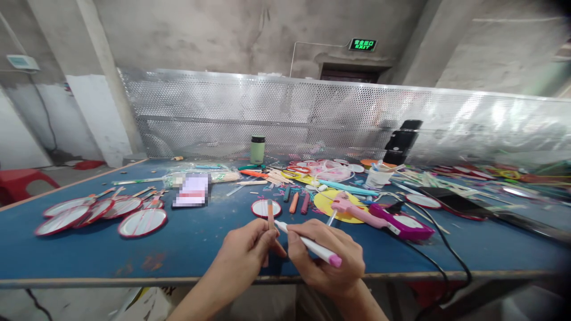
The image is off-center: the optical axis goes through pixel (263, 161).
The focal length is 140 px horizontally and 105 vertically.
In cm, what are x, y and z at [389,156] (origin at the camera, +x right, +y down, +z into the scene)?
(65.8, -3.6, 72.6)

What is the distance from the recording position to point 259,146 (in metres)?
0.671

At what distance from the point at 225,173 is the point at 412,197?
0.615 m

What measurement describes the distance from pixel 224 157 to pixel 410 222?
0.744 m

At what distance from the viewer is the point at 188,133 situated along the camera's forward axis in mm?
696

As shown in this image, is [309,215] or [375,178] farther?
[375,178]

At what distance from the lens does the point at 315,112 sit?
69.4cm

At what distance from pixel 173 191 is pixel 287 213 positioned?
1.076 ft

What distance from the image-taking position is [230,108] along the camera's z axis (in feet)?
2.114

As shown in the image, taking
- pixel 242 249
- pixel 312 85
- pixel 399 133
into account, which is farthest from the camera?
pixel 399 133

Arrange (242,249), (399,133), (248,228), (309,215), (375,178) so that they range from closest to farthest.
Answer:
(242,249) < (248,228) < (309,215) < (375,178) < (399,133)

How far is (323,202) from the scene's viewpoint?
382 millimetres

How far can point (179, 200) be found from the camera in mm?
334

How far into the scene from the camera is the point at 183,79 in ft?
1.817

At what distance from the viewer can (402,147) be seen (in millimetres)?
673

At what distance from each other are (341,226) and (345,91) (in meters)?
0.721

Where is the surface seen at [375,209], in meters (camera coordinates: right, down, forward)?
(0.271, 0.153, 0.338)

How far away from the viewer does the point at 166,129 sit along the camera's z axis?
0.673 m

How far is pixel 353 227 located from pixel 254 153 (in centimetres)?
51.6

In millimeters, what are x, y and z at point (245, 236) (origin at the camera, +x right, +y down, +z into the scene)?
(-25, 137, 193)

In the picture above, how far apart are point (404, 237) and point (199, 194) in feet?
1.540

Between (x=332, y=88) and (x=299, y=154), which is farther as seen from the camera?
(x=299, y=154)

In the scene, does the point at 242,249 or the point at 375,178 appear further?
the point at 375,178
